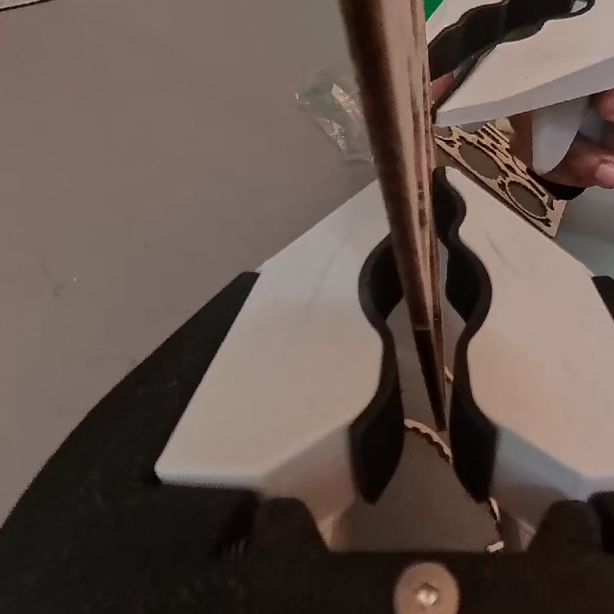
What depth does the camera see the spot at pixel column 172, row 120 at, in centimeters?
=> 24.2 centimeters
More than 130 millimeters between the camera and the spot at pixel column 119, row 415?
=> No
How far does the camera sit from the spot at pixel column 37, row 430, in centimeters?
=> 15.7 centimeters
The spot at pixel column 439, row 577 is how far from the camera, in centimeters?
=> 5.5 centimeters
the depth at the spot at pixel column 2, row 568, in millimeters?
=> 70 millimeters
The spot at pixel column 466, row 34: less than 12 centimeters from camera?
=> No
